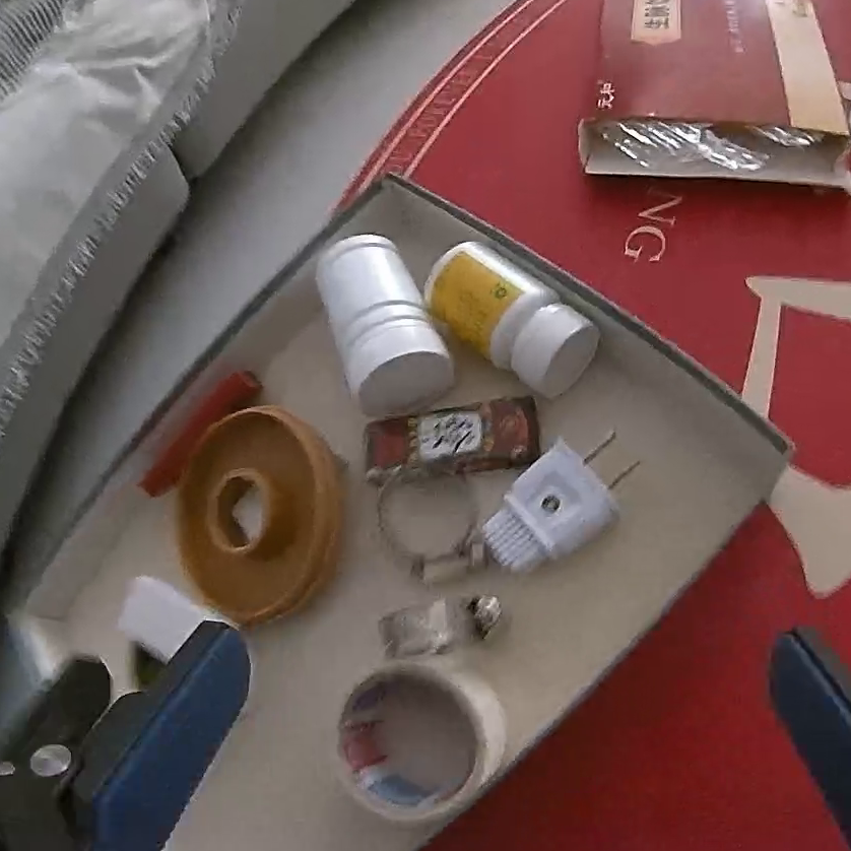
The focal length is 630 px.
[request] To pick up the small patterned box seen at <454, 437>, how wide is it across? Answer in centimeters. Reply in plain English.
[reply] The small patterned box seen at <454, 437> measures 2.5 cm across.
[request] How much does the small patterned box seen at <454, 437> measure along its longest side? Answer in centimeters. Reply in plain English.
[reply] The actual length of the small patterned box seen at <454, 437> is close to 6.5 cm.
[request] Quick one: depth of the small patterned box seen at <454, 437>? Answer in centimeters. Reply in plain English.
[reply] The small patterned box seen at <454, 437> lies at roughly 22.4 cm from the camera.
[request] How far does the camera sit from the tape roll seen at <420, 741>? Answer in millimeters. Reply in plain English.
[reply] The camera sees the tape roll seen at <420, 741> at a depth of 199 mm.
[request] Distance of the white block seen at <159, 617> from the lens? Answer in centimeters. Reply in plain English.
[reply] The white block seen at <159, 617> lies at roughly 19.5 cm from the camera.
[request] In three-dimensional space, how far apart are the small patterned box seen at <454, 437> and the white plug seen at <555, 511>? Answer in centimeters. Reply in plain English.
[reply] Taking depth into account, the small patterned box seen at <454, 437> and the white plug seen at <555, 511> are 4.8 cm apart.
